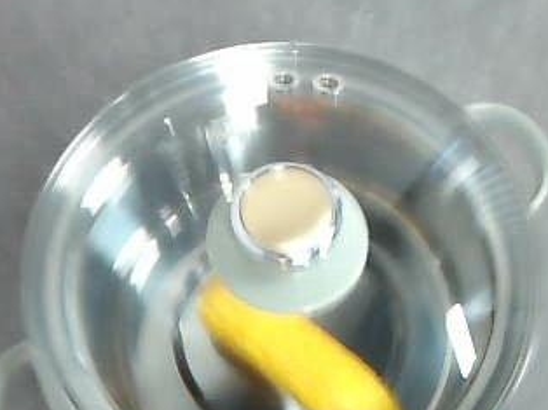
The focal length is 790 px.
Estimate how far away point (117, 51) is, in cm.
58.2
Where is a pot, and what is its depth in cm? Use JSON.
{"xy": [109, 342], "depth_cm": 39.4}
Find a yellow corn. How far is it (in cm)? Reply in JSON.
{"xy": [292, 358], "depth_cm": 41.2}
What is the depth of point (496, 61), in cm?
58.8
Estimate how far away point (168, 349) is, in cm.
44.8
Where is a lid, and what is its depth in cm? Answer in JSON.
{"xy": [126, 220], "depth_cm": 40.6}
